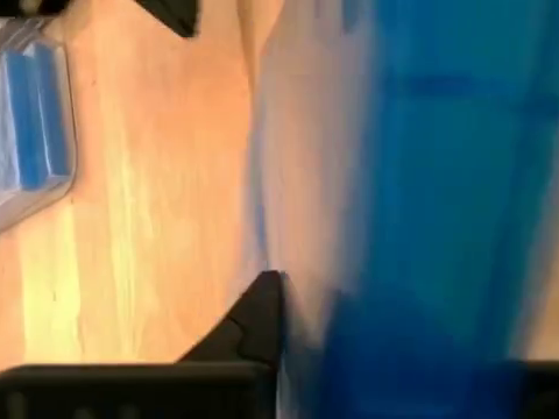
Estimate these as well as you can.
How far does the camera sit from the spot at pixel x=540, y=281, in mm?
148 millimeters.
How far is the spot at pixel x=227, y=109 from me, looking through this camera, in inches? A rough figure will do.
9 inches.
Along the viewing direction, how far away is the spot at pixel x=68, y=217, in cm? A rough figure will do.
29 centimeters.
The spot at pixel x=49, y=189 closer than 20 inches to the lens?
Yes.
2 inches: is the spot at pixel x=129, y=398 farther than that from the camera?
No.
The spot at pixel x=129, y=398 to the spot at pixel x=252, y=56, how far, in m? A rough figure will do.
0.21 meters.
